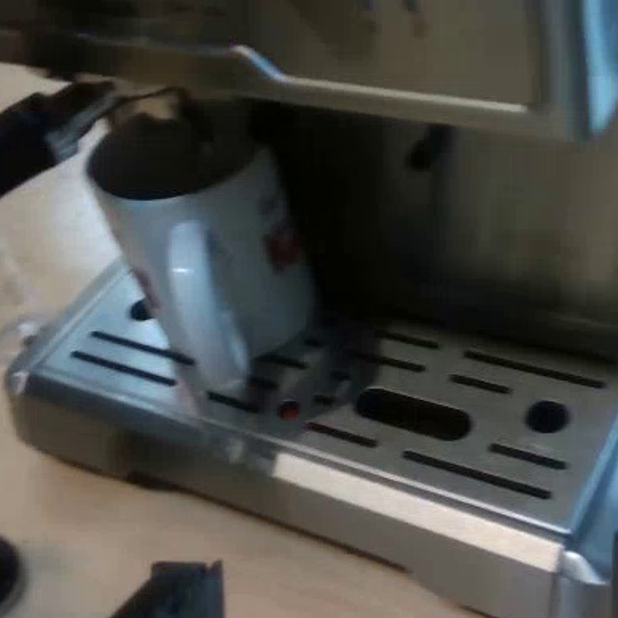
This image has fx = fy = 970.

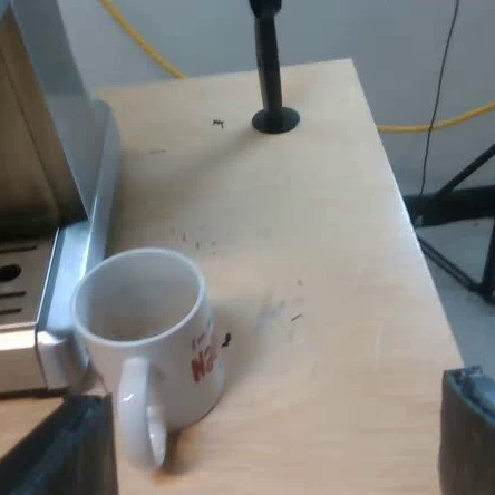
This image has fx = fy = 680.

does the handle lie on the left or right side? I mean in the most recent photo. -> left
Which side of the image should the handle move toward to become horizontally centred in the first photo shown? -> right
